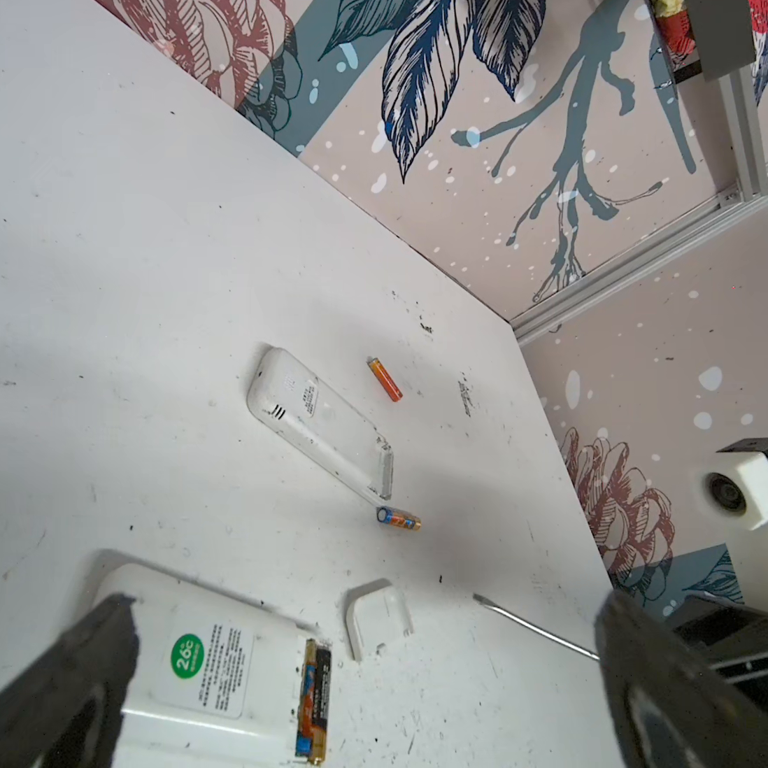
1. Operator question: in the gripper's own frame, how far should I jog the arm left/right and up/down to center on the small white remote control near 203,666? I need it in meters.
0.065 meters to the left and 0.115 meters down
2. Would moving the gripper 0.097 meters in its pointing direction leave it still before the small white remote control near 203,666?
No
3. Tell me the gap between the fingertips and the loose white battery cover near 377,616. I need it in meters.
0.239 meters
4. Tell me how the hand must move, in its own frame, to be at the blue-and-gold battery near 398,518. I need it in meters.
0.030 meters to the right, 0.181 meters down and 0.200 meters forward
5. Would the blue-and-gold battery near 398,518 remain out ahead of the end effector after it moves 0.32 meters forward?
No
